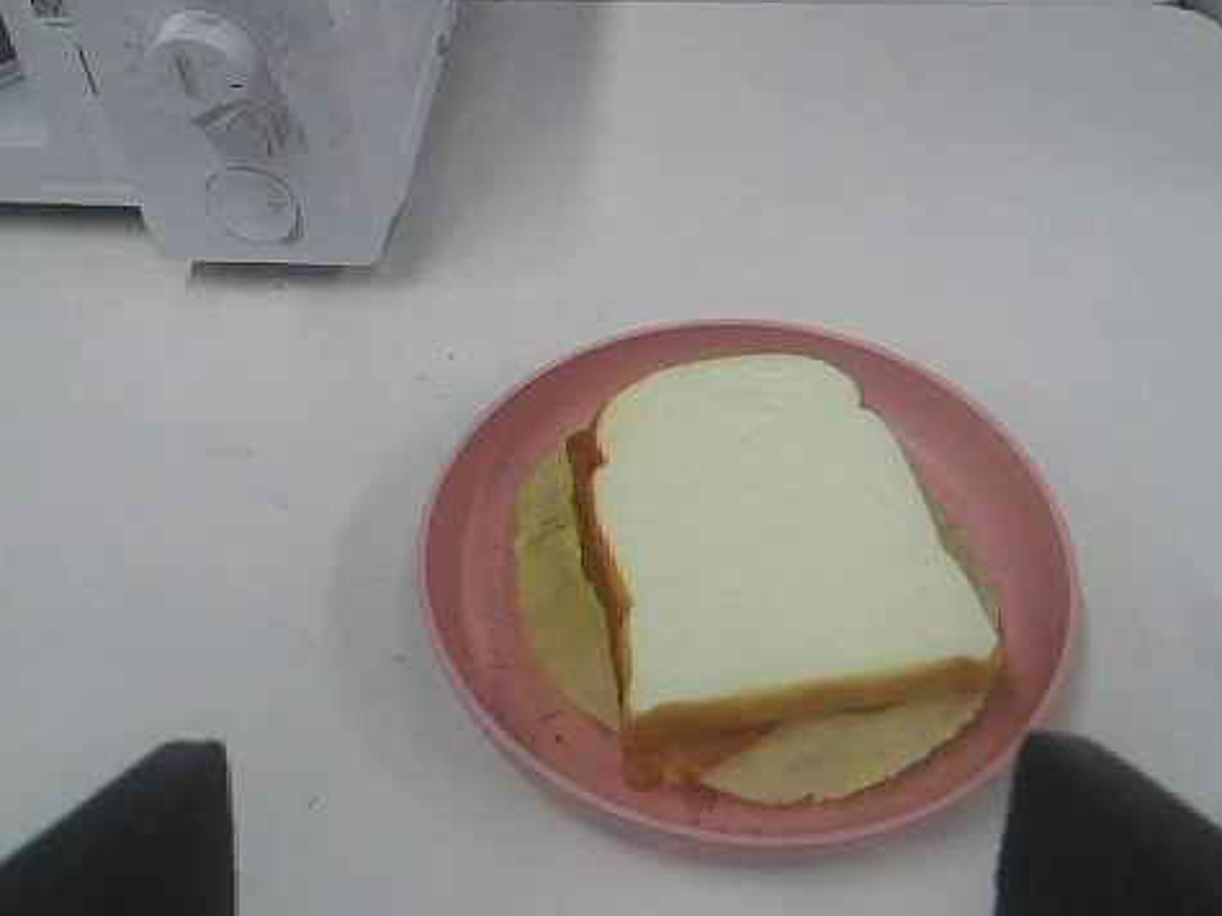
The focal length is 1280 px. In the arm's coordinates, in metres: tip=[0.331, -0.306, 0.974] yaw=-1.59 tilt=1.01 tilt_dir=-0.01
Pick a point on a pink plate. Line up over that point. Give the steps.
Pink plate: at (477, 575)
Going straight down, the gripper lands: below the image
Gap right in the image ~ -0.045 m
Gap up in the image ~ 0.192 m
Image right, in the arm's axes = (cos(yaw), sin(yaw)) = (cos(-1.59), sin(-1.59)) = (-0.019, -1.000)
Image up, in the arm's axes = (-sin(yaw), cos(yaw)) = (1.000, -0.019)
Move = gap right * image right + gap up * image up = -0.045 * (-0.019, -1.000) + 0.192 * (1.000, -0.019) = (0.193, 0.041) m
Goal = tip + move = (0.331, -0.306) + (0.193, 0.041) = (0.524, -0.265) m
Distance to move = sqrt(0.193**2 + 0.041**2) = 0.197 m
Lined up before moving (within 0.02 m)? 0.197 >= 0.02, so no
